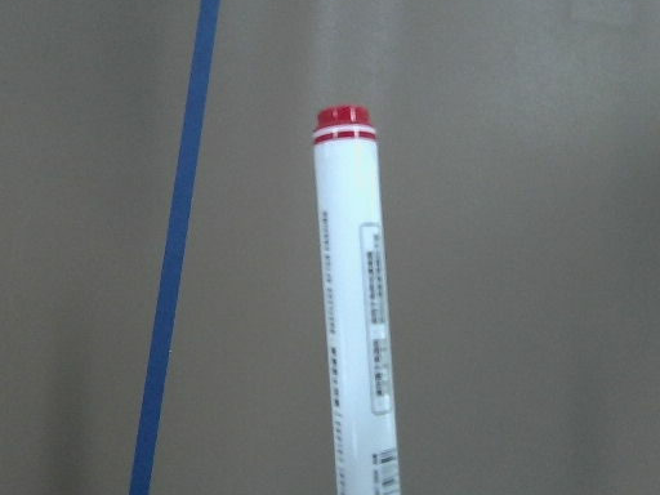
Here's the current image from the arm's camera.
Report the depth value at pixel (380, 449). Around 12.8 cm.
What is the depth value of pixel (637, 423)? Its depth is about 34.3 cm.
Quick one: depth of pixel (175, 215)? About 31.7 cm.
What's the z-distance of pixel (114, 384) from the camera? Pixel (114, 384) sits about 31.1 cm away.
